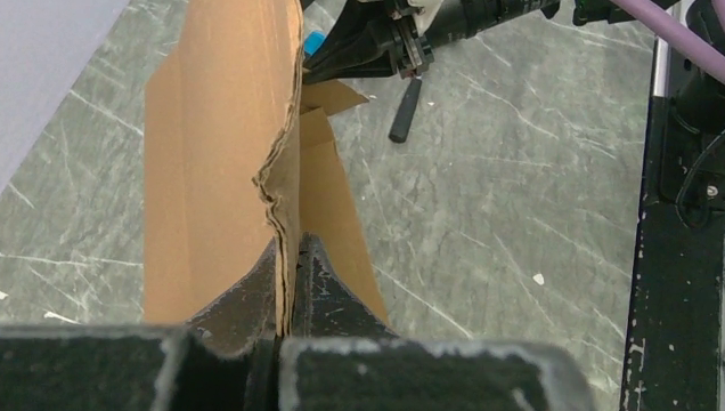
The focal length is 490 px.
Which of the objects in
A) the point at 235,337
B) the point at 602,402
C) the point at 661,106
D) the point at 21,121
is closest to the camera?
the point at 235,337

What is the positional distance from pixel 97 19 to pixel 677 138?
73.7cm

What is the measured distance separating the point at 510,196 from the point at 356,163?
16.0cm

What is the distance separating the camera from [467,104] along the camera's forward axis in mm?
546

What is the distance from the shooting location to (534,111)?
20.86 inches

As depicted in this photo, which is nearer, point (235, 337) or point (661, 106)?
point (235, 337)

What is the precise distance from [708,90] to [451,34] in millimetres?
250

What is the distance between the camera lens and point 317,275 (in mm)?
106

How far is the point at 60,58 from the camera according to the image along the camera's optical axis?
2.070 ft

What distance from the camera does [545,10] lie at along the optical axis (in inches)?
14.98

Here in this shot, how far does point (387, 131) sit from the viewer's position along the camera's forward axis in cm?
54.4

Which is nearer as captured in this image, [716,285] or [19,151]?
[716,285]

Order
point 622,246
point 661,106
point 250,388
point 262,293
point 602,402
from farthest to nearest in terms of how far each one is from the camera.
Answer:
point 661,106, point 622,246, point 602,402, point 262,293, point 250,388

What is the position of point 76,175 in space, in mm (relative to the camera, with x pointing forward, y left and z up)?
(581, 356, 37)

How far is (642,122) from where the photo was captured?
508 millimetres

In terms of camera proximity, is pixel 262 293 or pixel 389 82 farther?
pixel 389 82

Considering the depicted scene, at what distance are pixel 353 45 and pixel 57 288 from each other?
42.1 cm

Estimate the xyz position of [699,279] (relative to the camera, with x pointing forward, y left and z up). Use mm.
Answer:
(437, -281, -61)

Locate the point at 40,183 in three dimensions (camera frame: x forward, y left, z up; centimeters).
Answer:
(58.3, 40.6, 2.8)

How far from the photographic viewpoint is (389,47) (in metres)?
0.328

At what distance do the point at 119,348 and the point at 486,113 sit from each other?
0.537 metres

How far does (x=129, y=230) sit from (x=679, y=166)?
0.562m

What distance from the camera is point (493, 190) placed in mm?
498
